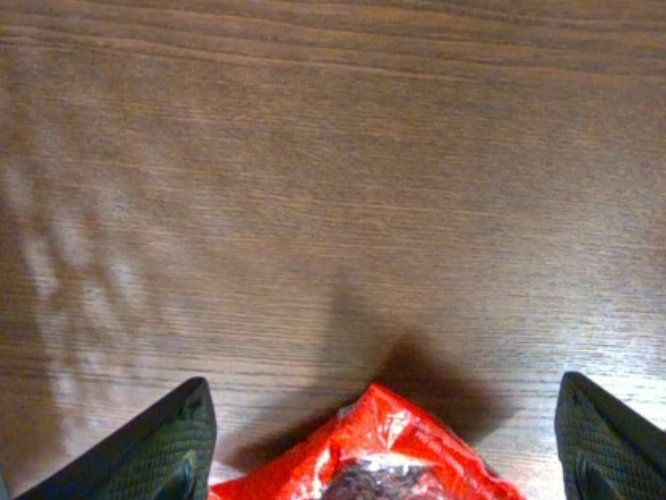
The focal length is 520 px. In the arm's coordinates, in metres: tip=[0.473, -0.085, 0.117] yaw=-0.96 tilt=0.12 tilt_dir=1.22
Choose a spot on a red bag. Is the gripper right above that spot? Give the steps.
Red bag: at (382, 456)
Going straight down, the gripper lands at: (408, 199)
Error right in the image ≈ -0.008 m
Error up in the image ≈ -0.111 m
Image right, in the arm's axes = (cos(yaw), sin(yaw)) = (cos(-0.96), sin(-0.96)) = (0.574, -0.819)
Image up, in the arm's axes = (-sin(yaw), cos(yaw)) = (0.819, 0.574)
Move = error right * image right + error up * image up = -0.008 * (0.574, -0.819) + (-0.111) * (0.819, 0.574) = (-0.096, -0.057) m
Target = tip + move = (0.473, -0.085) + (-0.096, -0.057) = (0.377, -0.142) m
Length of the move = sqrt((-0.096)^2 + (-0.057)^2) = 0.112 m
Lined up (within 0.02 m)? 0.112 >= 0.02, so no
